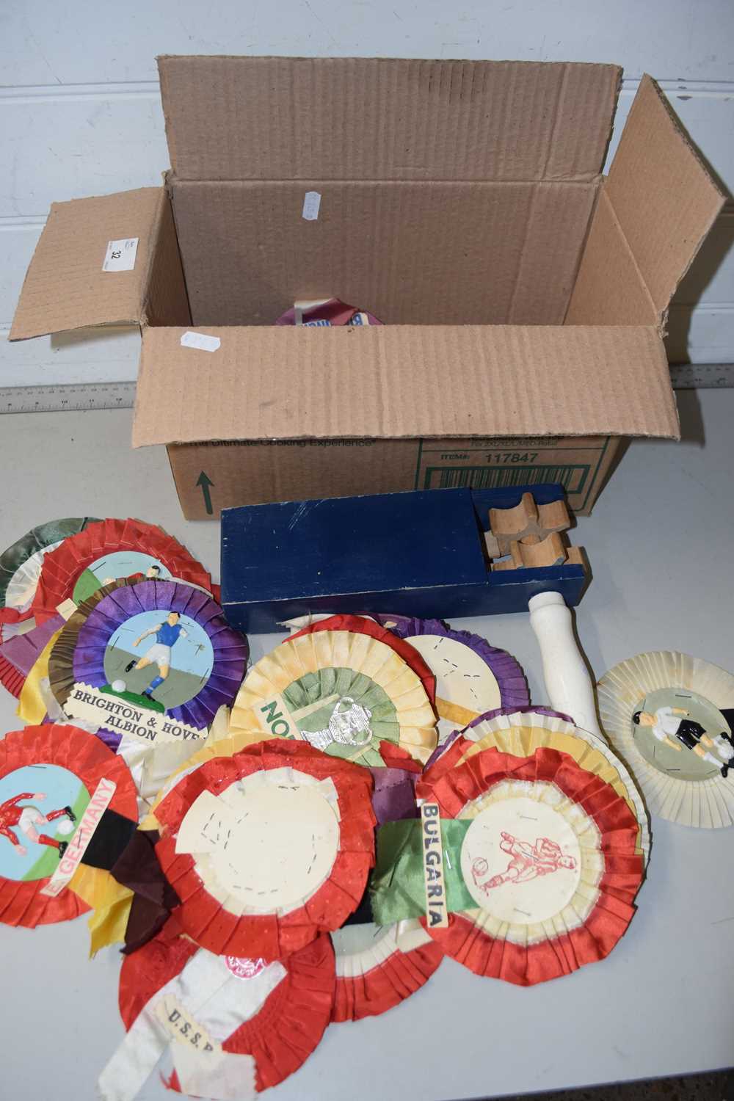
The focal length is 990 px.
Which one is closer up, the red rosette located at 608,887 or the purple rosette located at 166,602? Answer in a sentence. The nearer one is the red rosette.
Could you estimate how far the spot at 410,794 is from the camera, in millimetres? A rough figure will do. Answer in a sentence. It's about 638 mm away.
For this image, is the white turned wooden handle less than 300 mm away from the camera? True or false? false
